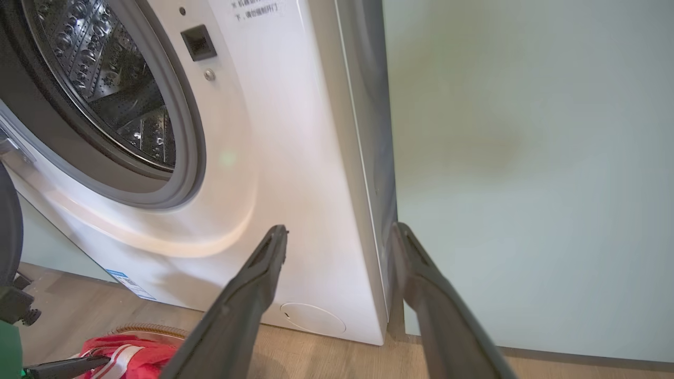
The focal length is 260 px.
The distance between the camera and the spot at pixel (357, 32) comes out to 0.158 meters.
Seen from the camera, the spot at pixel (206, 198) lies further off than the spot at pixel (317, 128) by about 0.127 meters.
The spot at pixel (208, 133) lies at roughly 0.252 meters from the camera.
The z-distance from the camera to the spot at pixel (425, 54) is 0.152 meters.
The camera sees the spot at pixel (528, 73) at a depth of 0.145 meters.
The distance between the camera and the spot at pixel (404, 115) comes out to 0.178 meters.
